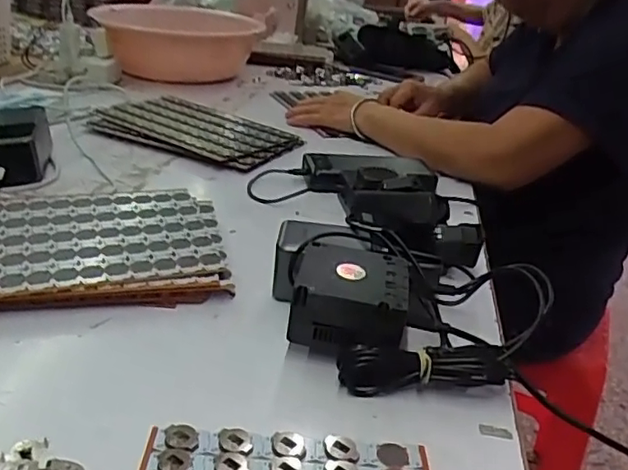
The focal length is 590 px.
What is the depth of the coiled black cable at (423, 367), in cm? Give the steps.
Opposite edges: (337, 375), (510, 373)
Actual size ≈ 11.4 cm
Apparent size = √((510 - 337)² + (375 - 373)²) = 173 px
Depth = focal length · actual size / apparent size = 590 · 11.4 / 173 = 38.9 cm
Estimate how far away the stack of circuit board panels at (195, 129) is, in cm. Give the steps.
Opposite edges: (101, 107), (279, 156)
Actual size ≈ 26.2 cm
Apparent size = √((279 - 101)² + (156 - 107)²) = 185 px
Depth = focal length · actual size / apparent size = 590 · 26.2 / 185 = 83.6 cm
